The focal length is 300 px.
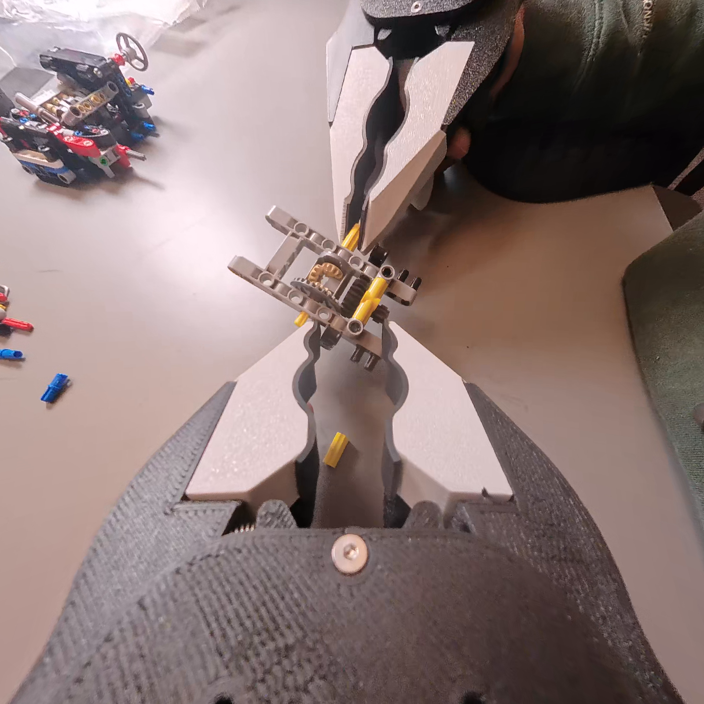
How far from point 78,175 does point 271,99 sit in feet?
0.605

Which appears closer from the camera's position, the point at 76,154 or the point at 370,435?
the point at 370,435

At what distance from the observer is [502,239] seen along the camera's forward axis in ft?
0.717

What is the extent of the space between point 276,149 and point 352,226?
16.0 cm

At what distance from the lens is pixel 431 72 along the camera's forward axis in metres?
0.140

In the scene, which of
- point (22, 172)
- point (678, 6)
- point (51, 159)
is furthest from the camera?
point (22, 172)

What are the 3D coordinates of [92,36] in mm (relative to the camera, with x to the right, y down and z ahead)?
(-261, -317, 297)

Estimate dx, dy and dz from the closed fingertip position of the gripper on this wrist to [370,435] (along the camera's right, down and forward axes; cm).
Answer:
(1.0, 5.9, 0.4)

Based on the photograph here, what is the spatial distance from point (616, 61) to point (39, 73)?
1.659 feet

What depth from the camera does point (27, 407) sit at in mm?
158

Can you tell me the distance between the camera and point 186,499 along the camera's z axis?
6.2cm

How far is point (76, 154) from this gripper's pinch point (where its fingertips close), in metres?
0.254

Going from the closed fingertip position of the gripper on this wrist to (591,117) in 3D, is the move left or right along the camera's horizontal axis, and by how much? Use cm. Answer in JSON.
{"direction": "right", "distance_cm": 17.3}

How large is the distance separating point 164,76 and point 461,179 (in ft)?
1.058

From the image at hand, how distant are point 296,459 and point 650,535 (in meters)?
0.179

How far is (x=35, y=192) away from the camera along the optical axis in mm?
228

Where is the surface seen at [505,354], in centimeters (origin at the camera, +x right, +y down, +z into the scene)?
(9.3, 0.2, 17.8)

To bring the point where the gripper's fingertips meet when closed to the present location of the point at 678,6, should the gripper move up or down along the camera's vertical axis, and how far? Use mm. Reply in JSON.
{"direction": "up", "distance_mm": 189}

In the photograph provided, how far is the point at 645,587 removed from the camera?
131 millimetres

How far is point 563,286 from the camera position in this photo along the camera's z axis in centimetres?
20.1

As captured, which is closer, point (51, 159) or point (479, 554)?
point (479, 554)

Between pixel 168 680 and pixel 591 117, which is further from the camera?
pixel 591 117

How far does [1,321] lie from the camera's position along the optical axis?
176 mm

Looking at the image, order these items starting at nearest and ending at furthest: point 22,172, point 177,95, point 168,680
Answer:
1. point 168,680
2. point 22,172
3. point 177,95

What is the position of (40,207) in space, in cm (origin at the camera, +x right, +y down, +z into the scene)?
(-23.3, -10.8, 22.1)

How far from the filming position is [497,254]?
212 millimetres

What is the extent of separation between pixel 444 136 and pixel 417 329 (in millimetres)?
98
